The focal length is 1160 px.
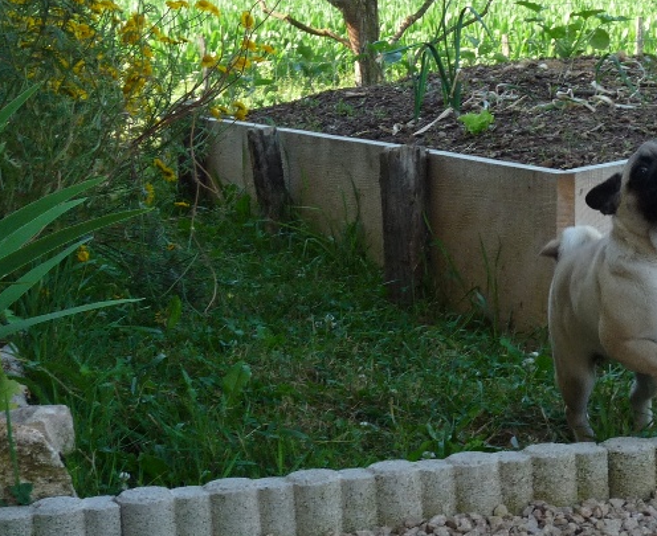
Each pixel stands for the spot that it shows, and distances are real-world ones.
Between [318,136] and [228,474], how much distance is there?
3267 millimetres

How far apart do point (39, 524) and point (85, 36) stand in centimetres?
220

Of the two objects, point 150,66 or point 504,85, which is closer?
point 150,66

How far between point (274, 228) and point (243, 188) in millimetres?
705

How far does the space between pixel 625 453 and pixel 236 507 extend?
1.25 m

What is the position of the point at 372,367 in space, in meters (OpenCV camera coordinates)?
(0.19, 0.42, 4.89)

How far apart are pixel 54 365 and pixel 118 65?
1546mm

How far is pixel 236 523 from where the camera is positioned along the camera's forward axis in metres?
3.41

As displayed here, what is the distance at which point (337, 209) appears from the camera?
657 centimetres

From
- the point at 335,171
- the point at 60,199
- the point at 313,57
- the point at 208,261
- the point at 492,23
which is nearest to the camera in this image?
the point at 60,199

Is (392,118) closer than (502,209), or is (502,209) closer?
(502,209)

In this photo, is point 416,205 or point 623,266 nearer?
point 623,266

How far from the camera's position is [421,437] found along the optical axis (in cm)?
415

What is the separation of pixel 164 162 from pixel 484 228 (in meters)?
1.55

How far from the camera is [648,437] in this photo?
3.80 m

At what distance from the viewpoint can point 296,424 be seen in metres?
4.29

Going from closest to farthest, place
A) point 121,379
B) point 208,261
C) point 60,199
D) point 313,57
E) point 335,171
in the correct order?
point 60,199 < point 121,379 < point 208,261 < point 335,171 < point 313,57

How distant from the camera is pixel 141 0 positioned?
499cm

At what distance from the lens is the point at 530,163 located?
566 centimetres

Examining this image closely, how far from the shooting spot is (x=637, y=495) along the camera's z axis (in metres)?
3.66

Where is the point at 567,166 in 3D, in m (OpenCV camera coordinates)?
(1.14, -0.49, 5.51)

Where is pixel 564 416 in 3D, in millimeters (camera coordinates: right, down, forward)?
(889, 558, 4326)

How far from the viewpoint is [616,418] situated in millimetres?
4194
